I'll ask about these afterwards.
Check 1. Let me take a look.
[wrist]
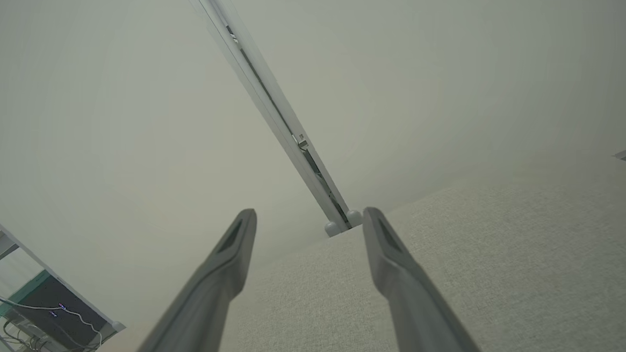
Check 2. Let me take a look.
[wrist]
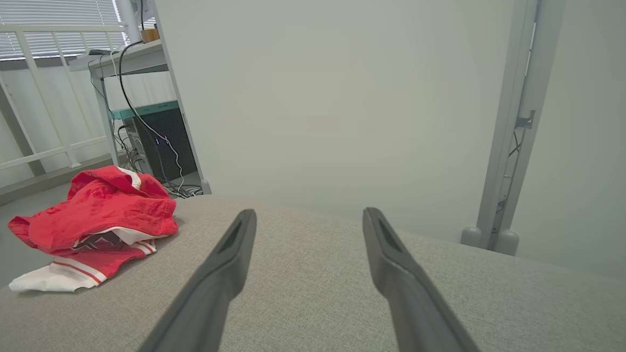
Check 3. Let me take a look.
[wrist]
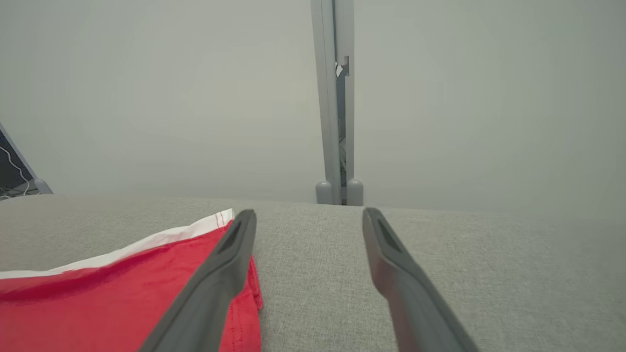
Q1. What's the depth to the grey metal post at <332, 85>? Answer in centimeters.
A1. 53.8 cm

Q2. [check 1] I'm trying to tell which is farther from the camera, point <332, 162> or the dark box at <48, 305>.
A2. the dark box at <48, 305>

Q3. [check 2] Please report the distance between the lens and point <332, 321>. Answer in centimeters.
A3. 25.0 cm

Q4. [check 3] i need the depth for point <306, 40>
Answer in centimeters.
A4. 50.2 cm

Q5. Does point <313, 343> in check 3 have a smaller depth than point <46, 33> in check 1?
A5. yes

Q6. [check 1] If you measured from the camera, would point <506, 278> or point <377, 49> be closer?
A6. point <506, 278>

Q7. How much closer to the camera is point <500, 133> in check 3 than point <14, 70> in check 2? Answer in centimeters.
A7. 112.3 cm

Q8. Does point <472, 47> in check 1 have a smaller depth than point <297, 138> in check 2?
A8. yes

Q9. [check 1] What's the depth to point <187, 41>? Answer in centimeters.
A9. 62.0 cm

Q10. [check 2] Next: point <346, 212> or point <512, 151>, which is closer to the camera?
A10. point <512, 151>

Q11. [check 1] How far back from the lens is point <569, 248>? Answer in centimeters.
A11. 24.5 cm

